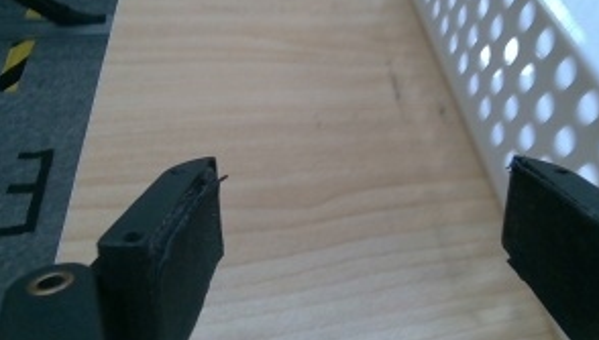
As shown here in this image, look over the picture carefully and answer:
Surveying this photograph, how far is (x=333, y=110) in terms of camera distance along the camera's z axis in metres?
0.21

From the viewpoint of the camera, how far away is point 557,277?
0.266 ft

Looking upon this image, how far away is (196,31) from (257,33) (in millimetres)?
34

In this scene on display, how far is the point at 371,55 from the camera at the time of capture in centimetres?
24.0

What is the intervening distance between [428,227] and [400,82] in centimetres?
8.5

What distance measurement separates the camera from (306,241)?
17.3cm

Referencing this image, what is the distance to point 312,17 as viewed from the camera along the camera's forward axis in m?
0.26

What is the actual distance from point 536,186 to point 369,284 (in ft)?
0.29

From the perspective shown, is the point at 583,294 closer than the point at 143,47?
Yes

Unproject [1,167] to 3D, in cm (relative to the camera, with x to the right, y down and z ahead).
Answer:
(-59.7, -0.5, 90.1)

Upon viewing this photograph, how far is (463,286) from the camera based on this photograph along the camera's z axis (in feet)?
0.54

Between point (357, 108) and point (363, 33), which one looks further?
point (363, 33)

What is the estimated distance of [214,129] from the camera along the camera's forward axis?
20.5 centimetres

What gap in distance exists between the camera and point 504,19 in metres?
0.17

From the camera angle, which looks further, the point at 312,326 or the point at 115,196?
the point at 115,196

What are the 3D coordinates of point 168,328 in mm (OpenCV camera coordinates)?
(-21, 25, 71)

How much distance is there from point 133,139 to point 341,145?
93 mm
